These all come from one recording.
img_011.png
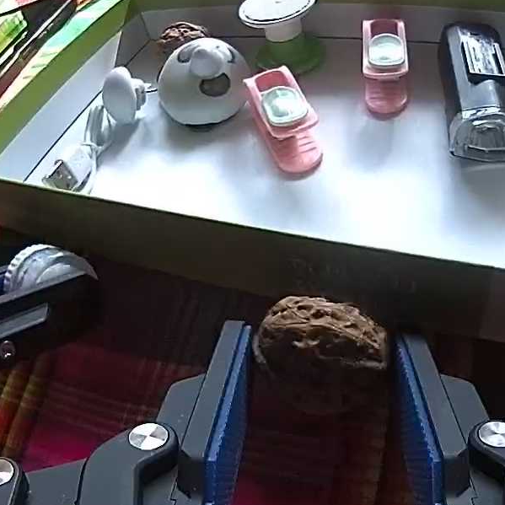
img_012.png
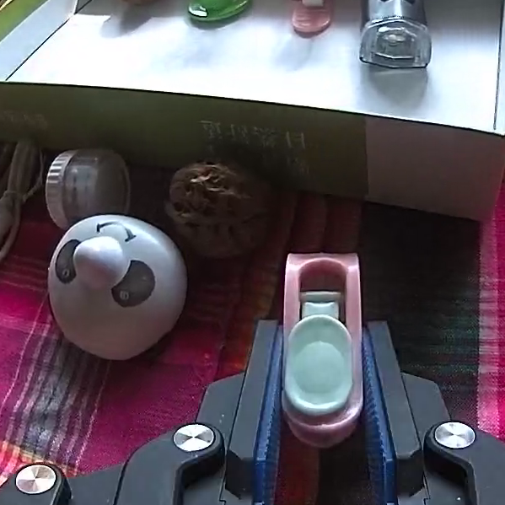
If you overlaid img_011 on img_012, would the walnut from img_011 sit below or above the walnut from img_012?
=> below
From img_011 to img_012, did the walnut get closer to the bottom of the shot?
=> no
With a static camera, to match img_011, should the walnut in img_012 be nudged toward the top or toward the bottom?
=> toward the bottom
